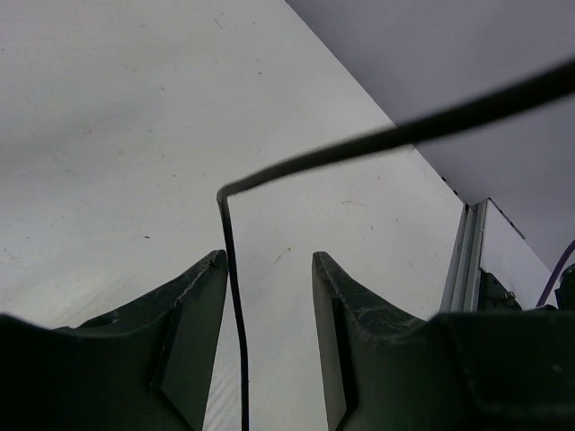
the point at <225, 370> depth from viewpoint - 19.9 cm.
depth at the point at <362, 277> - 30.5 cm.
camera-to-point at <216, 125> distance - 29.0 cm.
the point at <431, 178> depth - 50.0 cm.
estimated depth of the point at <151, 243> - 20.7 cm.
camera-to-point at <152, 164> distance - 23.5 cm.
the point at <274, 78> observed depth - 38.1 cm.
